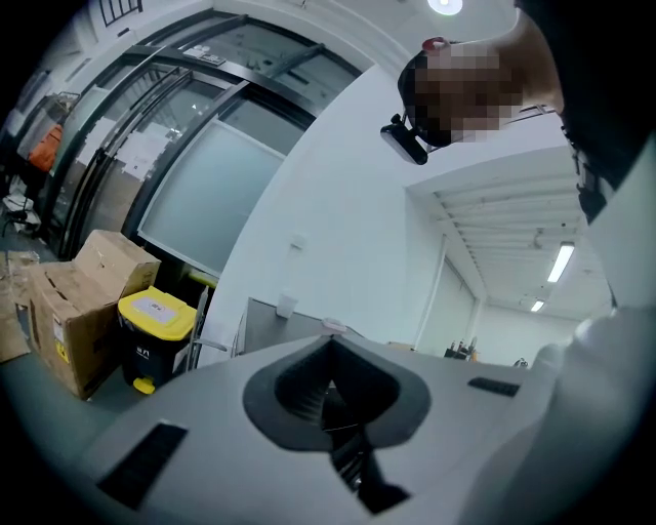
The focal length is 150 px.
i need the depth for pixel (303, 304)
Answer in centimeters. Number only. 104.5
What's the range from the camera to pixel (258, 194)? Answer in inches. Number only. 45.1
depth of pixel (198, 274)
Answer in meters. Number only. 1.178
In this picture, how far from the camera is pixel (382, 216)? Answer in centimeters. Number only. 134.1
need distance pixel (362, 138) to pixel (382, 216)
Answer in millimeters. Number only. 766
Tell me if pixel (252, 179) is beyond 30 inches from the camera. Yes
